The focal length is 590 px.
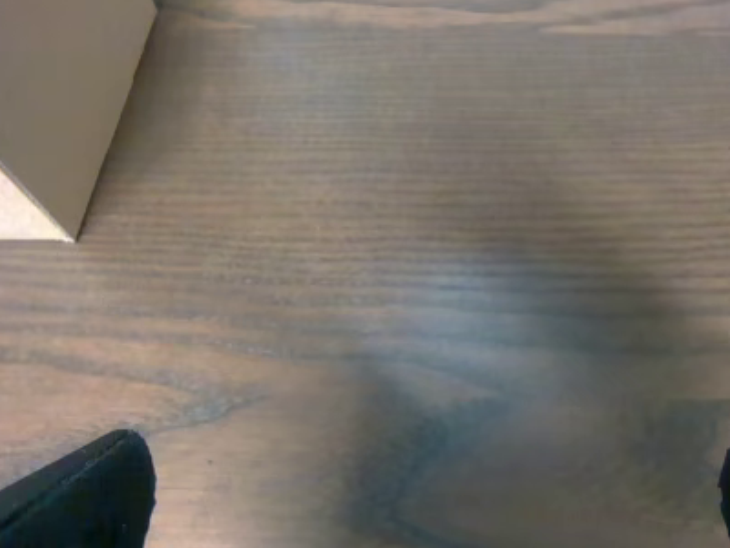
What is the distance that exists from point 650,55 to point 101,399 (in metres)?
0.265

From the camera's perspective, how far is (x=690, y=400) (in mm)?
183

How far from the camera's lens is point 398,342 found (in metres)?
0.202

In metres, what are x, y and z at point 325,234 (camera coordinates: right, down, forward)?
(-0.014, -0.015, 0.226)

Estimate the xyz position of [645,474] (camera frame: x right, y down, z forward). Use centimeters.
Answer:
(8.6, 6.2, 17.4)

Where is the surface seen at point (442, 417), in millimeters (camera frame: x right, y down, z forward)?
(25, 46, 189)

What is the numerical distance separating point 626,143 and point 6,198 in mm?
231

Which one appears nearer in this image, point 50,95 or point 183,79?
point 50,95

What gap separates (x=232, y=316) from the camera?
8.36 inches

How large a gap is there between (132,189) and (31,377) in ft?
0.256

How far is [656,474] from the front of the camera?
174 millimetres

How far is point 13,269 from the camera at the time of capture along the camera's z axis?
0.229 m

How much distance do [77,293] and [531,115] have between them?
19.0 centimetres

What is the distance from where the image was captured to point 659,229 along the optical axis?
0.215 metres

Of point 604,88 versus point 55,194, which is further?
point 604,88

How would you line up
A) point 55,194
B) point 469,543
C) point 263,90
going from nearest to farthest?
point 469,543 < point 55,194 < point 263,90

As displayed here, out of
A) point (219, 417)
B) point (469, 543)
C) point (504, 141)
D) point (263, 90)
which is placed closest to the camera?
point (469, 543)

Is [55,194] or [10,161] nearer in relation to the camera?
[10,161]

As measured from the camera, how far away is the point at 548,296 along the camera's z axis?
205 mm

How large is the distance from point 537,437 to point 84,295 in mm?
164

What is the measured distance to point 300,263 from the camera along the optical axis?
0.723 ft

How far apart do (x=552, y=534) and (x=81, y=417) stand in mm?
151

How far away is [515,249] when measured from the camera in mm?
216
